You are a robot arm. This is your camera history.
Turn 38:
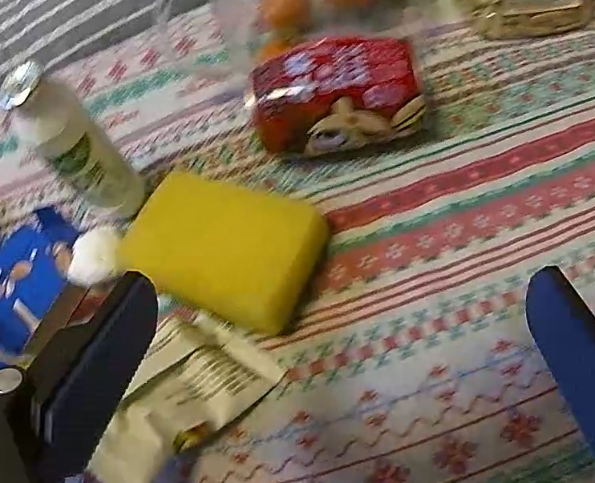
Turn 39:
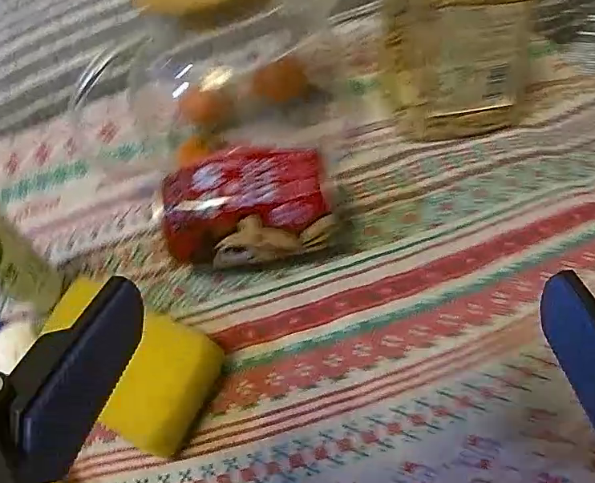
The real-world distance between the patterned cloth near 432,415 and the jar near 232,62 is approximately 19.7 cm.
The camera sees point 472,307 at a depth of 23.4 cm.
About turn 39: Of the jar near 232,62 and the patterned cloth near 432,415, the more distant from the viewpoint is the jar.
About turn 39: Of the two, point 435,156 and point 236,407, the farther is point 435,156.
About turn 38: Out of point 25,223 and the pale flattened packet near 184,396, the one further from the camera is point 25,223.
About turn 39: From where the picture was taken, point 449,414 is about 20.6 cm away.
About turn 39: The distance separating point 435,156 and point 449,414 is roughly 15.8 cm.
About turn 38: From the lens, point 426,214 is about 23.7 cm away.
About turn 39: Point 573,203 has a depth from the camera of 25.7 cm.
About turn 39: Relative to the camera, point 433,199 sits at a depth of 27.4 cm.
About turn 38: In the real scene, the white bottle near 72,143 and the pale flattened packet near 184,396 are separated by 12.7 cm, point to point.
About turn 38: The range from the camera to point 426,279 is 22.2 cm.
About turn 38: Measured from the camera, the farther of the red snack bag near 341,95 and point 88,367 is the red snack bag near 341,95.
